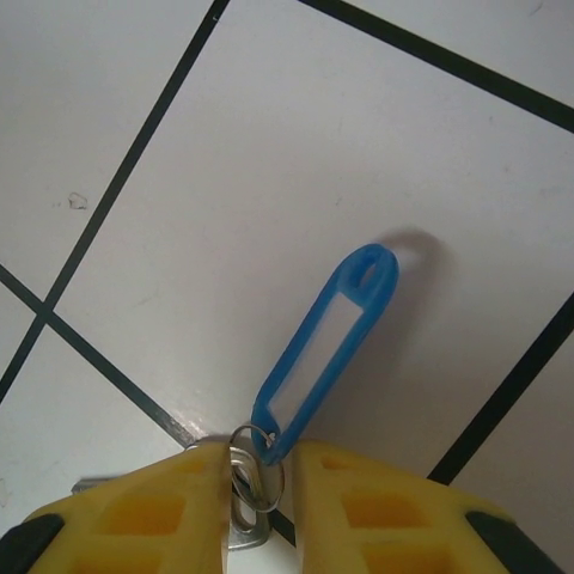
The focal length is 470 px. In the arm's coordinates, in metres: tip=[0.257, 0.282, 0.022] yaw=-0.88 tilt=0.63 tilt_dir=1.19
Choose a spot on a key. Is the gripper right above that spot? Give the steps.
Key: pixel (329, 347)
Where the gripper would land: (278, 452)
Error right in the picture ≈ 0.013 m
Error up in the picture ≈ 0.023 m
Picture right, in the arm's axes = (cos(yaw), sin(yaw)) = (cos(-0.88), sin(-0.88)) = (0.637, -0.771)
Picture up, in the arm's axes = (-sin(yaw), cos(yaw)) = (0.771, 0.637)
Move = error right · picture right + error up · picture up = 0.013 · (0.637, -0.771) + 0.023 · (0.771, 0.637) = (0.026, 0.005) m
Goal = tip + move = (0.257, 0.282) + (0.026, 0.005) = (0.283, 0.287) m
Distance to move = √(0.026² + 0.005²) = 0.026 m
Lined up (within 0.02 m)? 0.026 ≥ 0.02, so no
